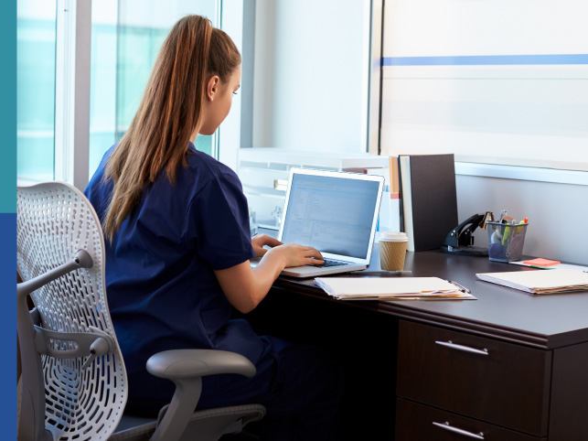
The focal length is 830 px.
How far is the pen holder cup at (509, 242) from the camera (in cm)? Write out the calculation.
Edge pixels: (486, 226), (528, 226)
Real span across the view ≈ 10.8 cm
Apparent span = 528 - 486 = 42 px
Depth = focal length × real span / apparent span = 830 × 10.8 / 42 = 213.4 cm
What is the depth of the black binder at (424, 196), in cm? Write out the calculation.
Edge pixels: (426, 154), (433, 249)
Real span across the view ≈ 26.5 cm
Apparent span = √((433 - 426)² + (249 - 154)²) = 95 px
Depth = focal length × real span / apparent span = 830 × 26.5 / 95 = 231.5 cm
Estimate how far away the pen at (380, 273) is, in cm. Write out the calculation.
Edge pixels: (348, 272), (412, 274)
Real span across the view ≈ 15.1 cm
Apparent span = √((412 - 348)² + (274 - 272)²) = 64 px
Depth = focal length × real span / apparent span = 830 × 15.1 / 64 = 195.8 cm
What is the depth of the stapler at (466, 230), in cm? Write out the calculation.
Edge pixels: (441, 249), (487, 249)
Real span across the view ≈ 12.6 cm
Apparent span = 487 - 441 = 46 px
Depth = focal length × real span / apparent span = 830 × 12.6 / 46 = 227.3 cm
